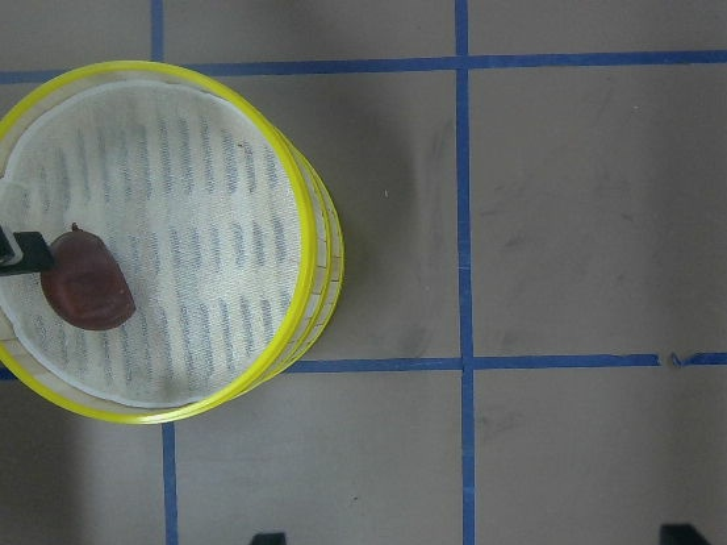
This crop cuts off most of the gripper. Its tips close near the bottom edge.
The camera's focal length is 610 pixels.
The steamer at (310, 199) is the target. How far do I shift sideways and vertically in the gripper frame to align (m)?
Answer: left: 0.081 metres / up: 0.109 metres
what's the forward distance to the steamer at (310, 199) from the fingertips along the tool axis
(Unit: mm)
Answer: about 221 millimetres
